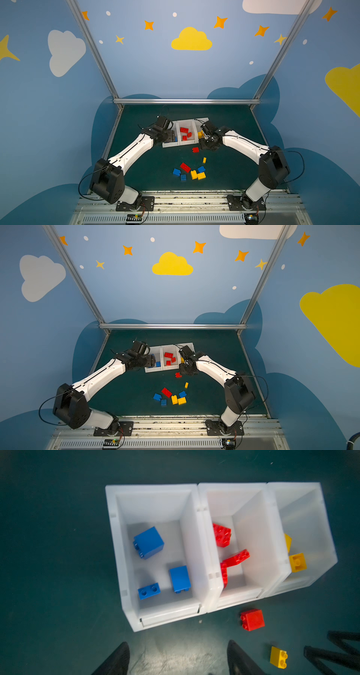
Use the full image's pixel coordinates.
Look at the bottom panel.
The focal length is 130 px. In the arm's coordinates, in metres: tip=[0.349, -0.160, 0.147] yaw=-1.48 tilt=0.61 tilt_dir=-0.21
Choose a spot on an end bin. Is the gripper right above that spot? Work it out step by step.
End bin: pixel (292, 486)
Spot straight below the gripper: (163, 615)
Offset right in the picture ~ 0.215 m
Offset up in the picture ~ 0.199 m
Picture right, in the arm's axes = (cos(yaw), sin(yaw)) = (cos(-1.48), sin(-1.48)) = (0.091, -0.996)
Picture up, in the arm's axes = (-sin(yaw), cos(yaw)) = (0.996, 0.091)
Move = offset right * picture right + offset up * picture up = 0.215 * (0.091, -0.996) + 0.199 * (0.996, 0.091) = (0.218, -0.196) m
Target = tip + move = (0.349, -0.160) + (0.218, -0.196) = (0.567, -0.356) m
Length of the move = sqrt(0.218**2 + (-0.196)**2) = 0.293 m
Lined up (within 0.02 m)? 0.293 >= 0.02, so no
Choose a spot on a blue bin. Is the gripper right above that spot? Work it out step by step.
Blue bin: pixel (114, 537)
Spot straight below the gripper: (163, 615)
Offset right in the picture ~ -0.063 m
Offset up in the picture ~ 0.093 m
Picture right, in the arm's axes = (cos(yaw), sin(yaw)) = (cos(-1.48), sin(-1.48)) = (0.091, -0.996)
Picture up, in the arm's axes = (-sin(yaw), cos(yaw)) = (0.996, 0.091)
Move = offset right * picture right + offset up * picture up = -0.063 * (0.091, -0.996) + 0.093 * (0.996, 0.091) = (0.087, 0.071) m
Target = tip + move = (0.349, -0.160) + (0.087, 0.071) = (0.436, -0.089) m
Length of the move = sqrt(0.087**2 + 0.071**2) = 0.112 m
Lined up (within 0.02 m)? 0.112 >= 0.02, so no
